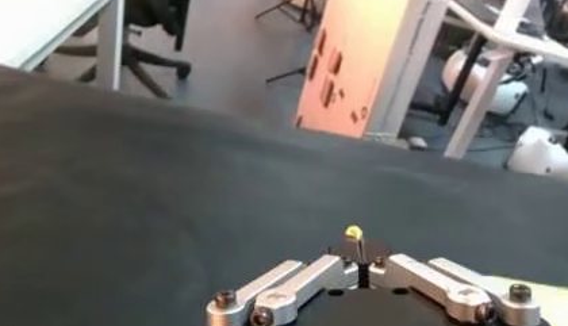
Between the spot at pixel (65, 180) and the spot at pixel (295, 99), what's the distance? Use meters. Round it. Estimated: 2.02 meters.
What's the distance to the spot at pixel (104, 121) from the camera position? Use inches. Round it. Estimated at 19 inches.
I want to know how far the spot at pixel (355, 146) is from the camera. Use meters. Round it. 0.55 meters from the camera.
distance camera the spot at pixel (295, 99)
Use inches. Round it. I'd say 94 inches.
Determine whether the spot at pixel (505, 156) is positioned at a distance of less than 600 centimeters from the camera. yes
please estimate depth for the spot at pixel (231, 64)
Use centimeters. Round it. Roughly 251 centimeters from the viewpoint.
